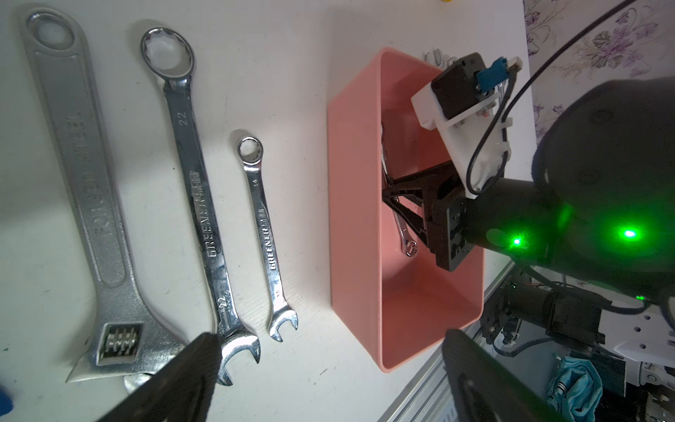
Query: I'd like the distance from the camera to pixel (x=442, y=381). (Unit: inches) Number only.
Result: 14.5
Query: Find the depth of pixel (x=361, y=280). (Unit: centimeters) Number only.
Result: 20.0
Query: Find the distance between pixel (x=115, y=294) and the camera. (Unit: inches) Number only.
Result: 6.1
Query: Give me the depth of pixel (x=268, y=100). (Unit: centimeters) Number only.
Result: 20.7
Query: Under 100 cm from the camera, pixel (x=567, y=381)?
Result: Yes.
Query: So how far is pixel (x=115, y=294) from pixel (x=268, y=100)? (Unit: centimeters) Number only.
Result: 17.4
